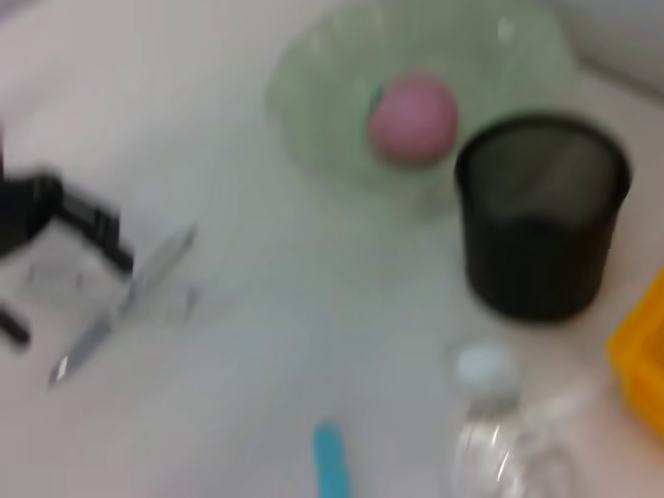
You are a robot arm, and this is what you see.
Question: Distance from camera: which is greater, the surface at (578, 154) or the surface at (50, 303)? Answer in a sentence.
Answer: Comparing the surface at (50, 303) and the surface at (578, 154), the more distant object is the surface at (50, 303).

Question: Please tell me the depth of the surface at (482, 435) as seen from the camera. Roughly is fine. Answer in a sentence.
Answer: From the lens, the surface at (482, 435) is about 340 mm away.

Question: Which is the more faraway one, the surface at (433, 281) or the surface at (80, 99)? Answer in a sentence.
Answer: Between the surface at (433, 281) and the surface at (80, 99), the greater distance from the camera belongs to the surface at (80, 99).

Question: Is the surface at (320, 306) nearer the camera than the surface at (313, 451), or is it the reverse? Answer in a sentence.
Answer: Looking at the surface at (320, 306) and the surface at (313, 451), the camera sits closer to the surface at (313, 451).

